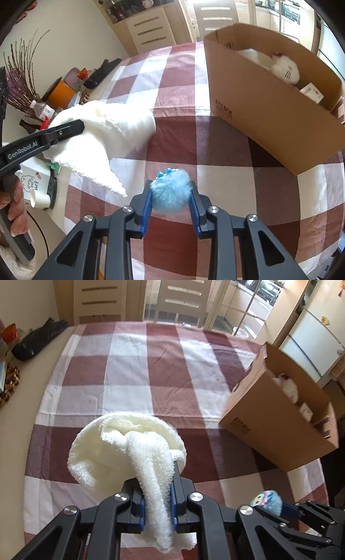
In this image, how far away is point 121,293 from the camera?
0.79 meters

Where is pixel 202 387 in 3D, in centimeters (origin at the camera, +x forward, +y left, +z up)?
(39.2, -7.3, 7.8)

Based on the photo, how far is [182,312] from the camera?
104.2cm

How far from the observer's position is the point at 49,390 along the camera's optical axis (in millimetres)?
294

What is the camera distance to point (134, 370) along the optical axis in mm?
373

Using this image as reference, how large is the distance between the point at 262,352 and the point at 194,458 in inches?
9.28

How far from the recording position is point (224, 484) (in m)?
0.28

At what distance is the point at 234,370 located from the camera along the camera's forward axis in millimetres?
462

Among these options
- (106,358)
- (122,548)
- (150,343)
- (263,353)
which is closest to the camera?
(122,548)

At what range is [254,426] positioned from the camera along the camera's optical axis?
11.51 inches

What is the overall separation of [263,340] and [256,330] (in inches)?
10.08

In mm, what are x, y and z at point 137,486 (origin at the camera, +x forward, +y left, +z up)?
(88, 20, -39)

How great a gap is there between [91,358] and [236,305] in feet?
8.28

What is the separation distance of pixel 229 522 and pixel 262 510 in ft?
0.37

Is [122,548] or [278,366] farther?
[278,366]

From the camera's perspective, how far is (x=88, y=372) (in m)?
0.34

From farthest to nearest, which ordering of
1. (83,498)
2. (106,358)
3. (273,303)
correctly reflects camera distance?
(273,303) → (106,358) → (83,498)

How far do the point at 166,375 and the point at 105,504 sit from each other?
0.35m

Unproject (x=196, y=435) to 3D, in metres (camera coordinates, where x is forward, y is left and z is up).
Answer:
(0.323, -0.047, -0.031)

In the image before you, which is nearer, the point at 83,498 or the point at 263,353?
the point at 83,498

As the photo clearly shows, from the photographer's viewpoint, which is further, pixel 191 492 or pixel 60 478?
pixel 60 478

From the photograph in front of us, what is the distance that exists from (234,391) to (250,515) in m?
0.36

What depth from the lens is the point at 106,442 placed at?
0.11 metres
